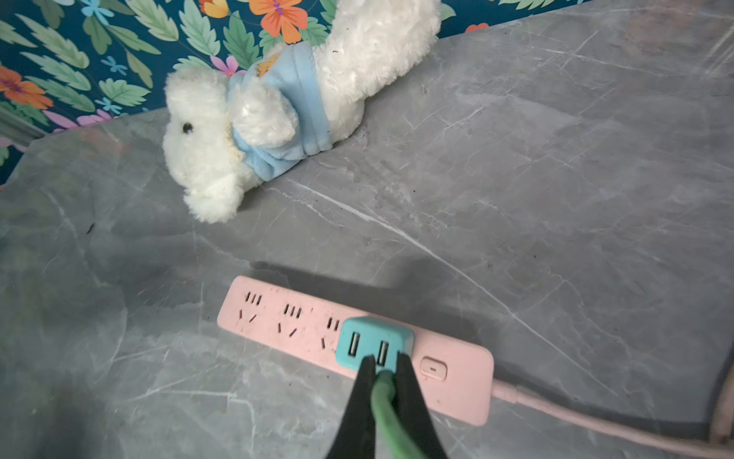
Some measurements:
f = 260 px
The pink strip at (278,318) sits 21.6 cm from the camera.
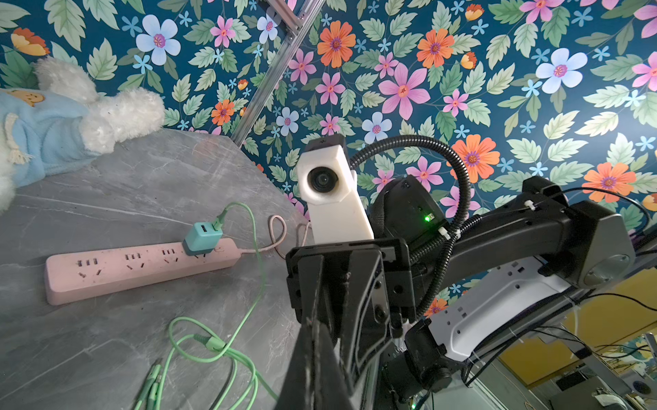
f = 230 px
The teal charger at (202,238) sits 33.1 cm from the camera.
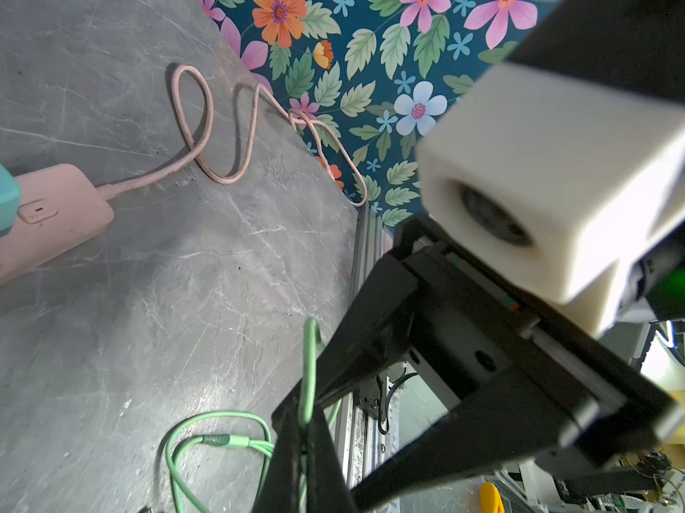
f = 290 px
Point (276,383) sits 29.6 cm from the camera.
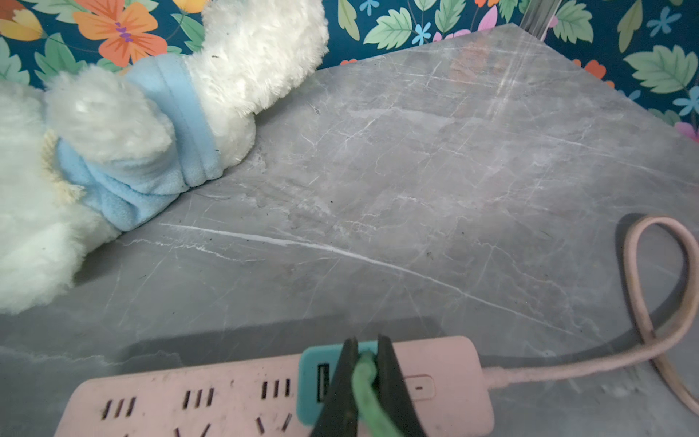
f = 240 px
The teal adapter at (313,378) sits 12.0 cm from the camera.
